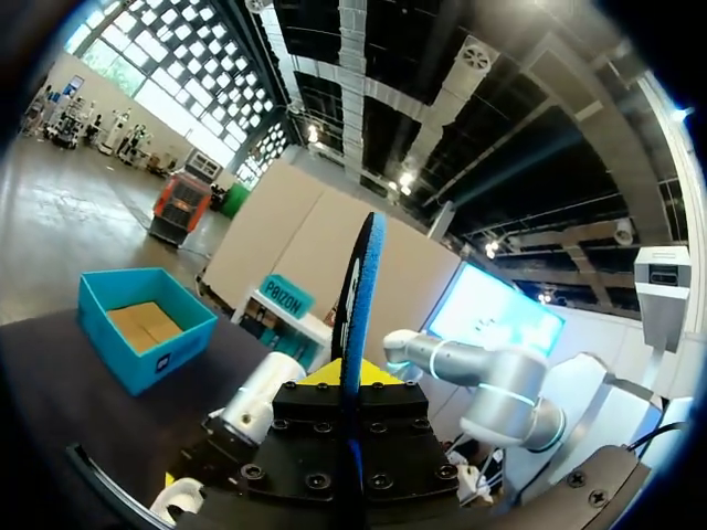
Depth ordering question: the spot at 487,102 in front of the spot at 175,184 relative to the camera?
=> No.
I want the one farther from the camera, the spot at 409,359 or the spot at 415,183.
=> That would be the spot at 415,183.
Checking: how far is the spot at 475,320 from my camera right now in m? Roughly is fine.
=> 1.7 m from the camera.
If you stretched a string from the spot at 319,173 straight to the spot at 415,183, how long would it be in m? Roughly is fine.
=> Close to 3.7 m.
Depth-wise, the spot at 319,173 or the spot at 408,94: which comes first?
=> It looks like the spot at 408,94 is nearer.
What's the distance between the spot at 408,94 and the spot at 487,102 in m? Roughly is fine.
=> Looks like 1.8 m.
